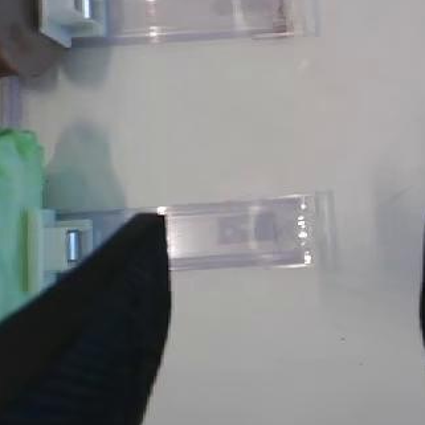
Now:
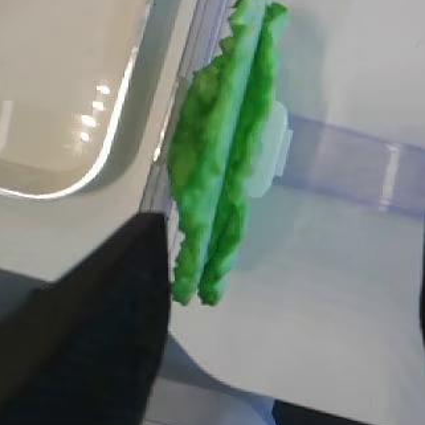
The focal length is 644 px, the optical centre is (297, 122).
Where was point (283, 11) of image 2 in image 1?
[6, 133]
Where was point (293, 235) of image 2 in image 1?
hidden
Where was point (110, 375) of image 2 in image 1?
on the gripper
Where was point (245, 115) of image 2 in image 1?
out of view
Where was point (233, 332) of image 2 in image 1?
hidden
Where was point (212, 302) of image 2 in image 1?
out of view
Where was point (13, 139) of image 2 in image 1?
out of view
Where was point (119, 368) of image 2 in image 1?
on the gripper
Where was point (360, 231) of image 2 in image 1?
[181, 291]
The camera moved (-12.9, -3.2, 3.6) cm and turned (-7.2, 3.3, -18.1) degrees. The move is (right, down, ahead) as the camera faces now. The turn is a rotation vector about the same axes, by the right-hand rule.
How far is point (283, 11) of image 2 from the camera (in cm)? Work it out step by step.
Match in image 1: (6, 133)
Lens distortion: small
Corrected for the turn = (6, 133) rotated by (7.2, -3.3, 18.1) degrees = (-20, -49)
Parallax in x = -20 - 283 = -303 px
Pixels from centre = -20 - 297 = -317 px
Depth = (focal length × move right - pixels from centre × move ahead) / parallax = (644 × (-12.9) - (-317) × 3.6) / (-303) = (-8307.6 - (-1141.2)) / (-303) = -7166.4 / (-303) = 23.7 cm
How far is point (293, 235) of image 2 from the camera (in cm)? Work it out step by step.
Match in image 1: hidden, so can't triangulate
Estimated depth ≈ 30.9 cm
